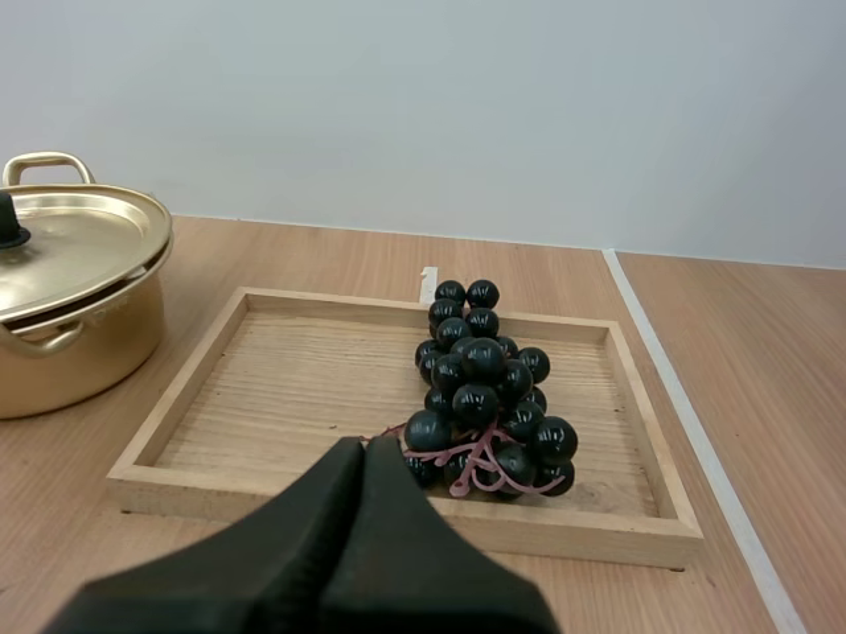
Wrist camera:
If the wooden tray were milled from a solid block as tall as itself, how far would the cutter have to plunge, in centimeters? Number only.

1.6

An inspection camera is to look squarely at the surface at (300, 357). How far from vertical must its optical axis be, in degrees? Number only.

1

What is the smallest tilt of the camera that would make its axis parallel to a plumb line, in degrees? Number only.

54

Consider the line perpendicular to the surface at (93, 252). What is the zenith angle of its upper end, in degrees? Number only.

8

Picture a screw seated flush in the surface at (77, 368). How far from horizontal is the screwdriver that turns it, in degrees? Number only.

15

